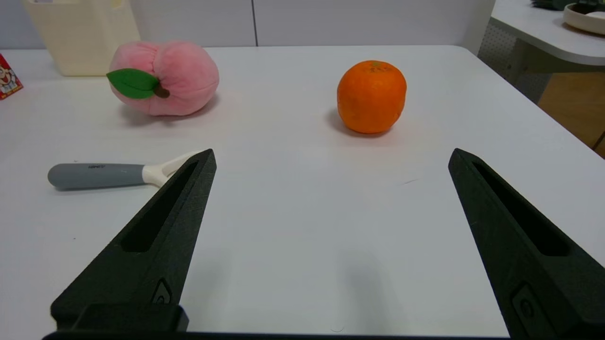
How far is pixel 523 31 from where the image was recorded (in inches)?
32.23

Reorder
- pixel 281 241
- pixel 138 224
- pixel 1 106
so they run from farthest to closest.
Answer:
pixel 1 106, pixel 281 241, pixel 138 224

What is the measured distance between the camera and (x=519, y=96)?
1.393 ft

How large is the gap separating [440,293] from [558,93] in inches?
73.39

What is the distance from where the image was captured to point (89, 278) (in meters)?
0.065

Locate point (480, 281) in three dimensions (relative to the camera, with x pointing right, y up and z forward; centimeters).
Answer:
(12.0, -7.5, 20.7)

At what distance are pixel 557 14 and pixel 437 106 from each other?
90.3cm

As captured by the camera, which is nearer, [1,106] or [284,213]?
[284,213]

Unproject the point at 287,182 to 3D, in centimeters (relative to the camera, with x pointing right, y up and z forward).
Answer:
(-1.6, -1.0, 28.8)

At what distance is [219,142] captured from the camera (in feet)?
1.122

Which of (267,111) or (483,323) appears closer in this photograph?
(483,323)

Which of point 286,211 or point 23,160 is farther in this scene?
point 23,160

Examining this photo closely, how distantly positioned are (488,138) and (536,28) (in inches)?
29.39

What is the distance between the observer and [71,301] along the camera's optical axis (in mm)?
60

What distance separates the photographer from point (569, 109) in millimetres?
1522

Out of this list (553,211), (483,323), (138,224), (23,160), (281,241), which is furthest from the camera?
(23,160)

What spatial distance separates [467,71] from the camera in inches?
19.30

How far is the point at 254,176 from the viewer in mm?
296

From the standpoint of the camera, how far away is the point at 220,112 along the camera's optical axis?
396 mm

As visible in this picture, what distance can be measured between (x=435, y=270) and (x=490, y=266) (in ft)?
0.443

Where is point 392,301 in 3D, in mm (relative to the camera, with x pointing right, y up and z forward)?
(56, -84, 197)

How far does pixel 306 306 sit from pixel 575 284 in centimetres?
15.6

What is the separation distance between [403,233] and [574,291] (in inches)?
7.04
